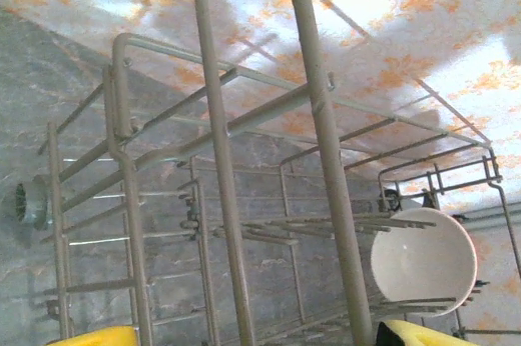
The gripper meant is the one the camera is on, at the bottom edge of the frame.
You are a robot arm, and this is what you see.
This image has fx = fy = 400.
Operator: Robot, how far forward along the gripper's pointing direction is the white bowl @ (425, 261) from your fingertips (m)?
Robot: 0.290 metres.
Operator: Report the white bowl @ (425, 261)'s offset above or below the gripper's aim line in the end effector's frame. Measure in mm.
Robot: 177 millimetres down.
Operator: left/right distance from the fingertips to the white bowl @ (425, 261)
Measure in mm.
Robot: 187 millimetres right.
